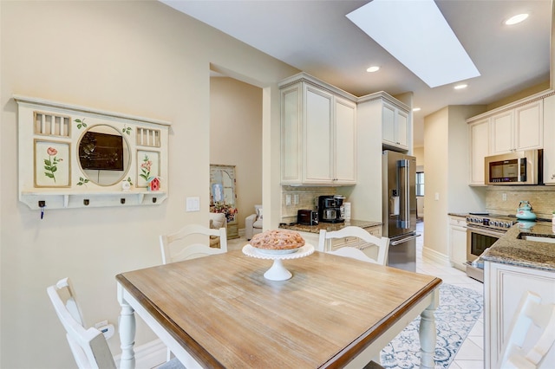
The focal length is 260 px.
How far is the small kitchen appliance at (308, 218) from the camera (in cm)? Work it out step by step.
Opposite edges: (296, 217), (318, 217)
Physical size ≈ 24.9 cm
Size in the image = 318 − 296 = 22 px
Distance from the camera = focal length × physical size ÷ size in the image = 260 × 24.9 ÷ 22 = 294.3 cm
